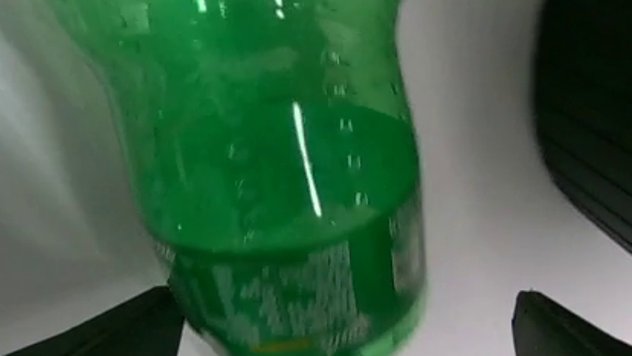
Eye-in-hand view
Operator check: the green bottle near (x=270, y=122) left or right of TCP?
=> Left.
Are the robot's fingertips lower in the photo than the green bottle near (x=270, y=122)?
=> Yes.
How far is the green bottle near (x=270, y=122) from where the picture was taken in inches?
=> Around 4.0 inches.
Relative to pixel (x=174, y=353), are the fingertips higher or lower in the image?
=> Higher.
